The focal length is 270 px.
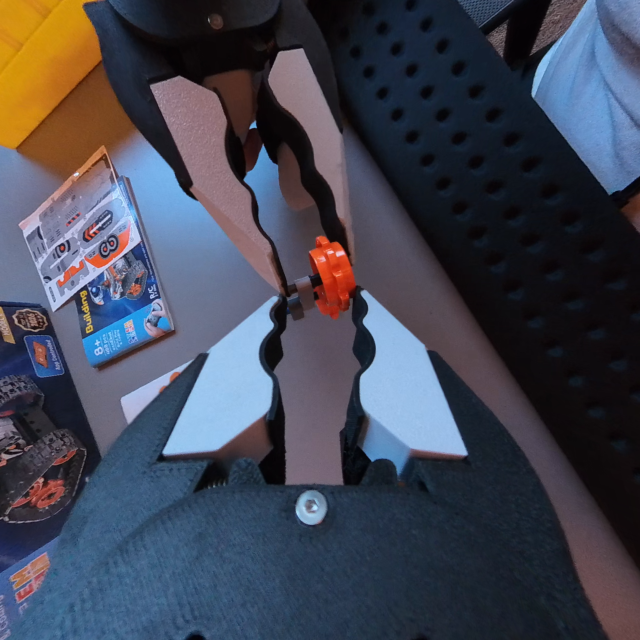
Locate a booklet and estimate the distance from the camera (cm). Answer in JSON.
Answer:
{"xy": [121, 294], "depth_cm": 30.0}

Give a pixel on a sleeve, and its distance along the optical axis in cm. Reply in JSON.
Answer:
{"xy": [595, 104], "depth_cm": 19.1}

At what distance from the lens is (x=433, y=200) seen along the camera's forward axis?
193 millimetres

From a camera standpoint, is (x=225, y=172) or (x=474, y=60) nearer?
(x=225, y=172)

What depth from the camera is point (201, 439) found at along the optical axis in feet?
0.217

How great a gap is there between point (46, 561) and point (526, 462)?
1.264ft

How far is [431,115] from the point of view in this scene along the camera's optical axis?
0.192 meters

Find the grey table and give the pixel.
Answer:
(207, 225)

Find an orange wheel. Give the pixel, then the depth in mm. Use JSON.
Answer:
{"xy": [330, 277], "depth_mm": 130}

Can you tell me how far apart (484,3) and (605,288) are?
0.334 m

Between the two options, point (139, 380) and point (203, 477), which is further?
point (139, 380)

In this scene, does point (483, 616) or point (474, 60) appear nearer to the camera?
point (483, 616)

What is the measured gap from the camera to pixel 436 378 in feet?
0.271

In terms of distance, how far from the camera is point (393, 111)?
20.0cm

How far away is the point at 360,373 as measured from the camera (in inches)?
3.61

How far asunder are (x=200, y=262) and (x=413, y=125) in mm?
222

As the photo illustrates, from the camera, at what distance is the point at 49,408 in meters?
0.293

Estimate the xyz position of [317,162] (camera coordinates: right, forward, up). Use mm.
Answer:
(-1, 129, 76)

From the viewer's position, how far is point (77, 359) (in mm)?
325

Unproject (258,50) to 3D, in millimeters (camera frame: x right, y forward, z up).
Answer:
(-27, 120, 121)

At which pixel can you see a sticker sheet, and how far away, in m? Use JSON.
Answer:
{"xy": [76, 235], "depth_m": 0.322}

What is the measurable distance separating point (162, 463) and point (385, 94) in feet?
0.860
